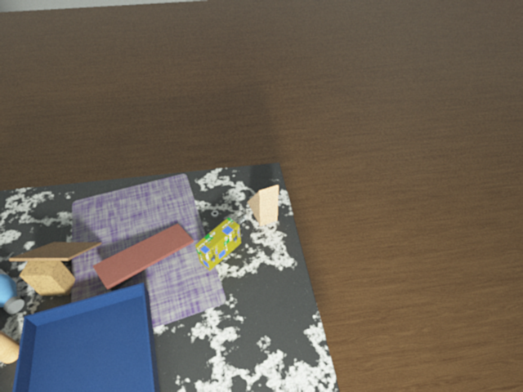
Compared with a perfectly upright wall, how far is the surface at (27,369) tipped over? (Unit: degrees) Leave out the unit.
1
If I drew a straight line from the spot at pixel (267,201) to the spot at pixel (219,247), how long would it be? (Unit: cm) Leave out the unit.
15
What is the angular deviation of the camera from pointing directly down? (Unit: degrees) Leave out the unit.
42
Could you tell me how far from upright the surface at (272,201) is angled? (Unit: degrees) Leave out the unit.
0
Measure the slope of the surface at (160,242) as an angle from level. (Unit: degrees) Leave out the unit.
9
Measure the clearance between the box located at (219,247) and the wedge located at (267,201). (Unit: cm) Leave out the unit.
7
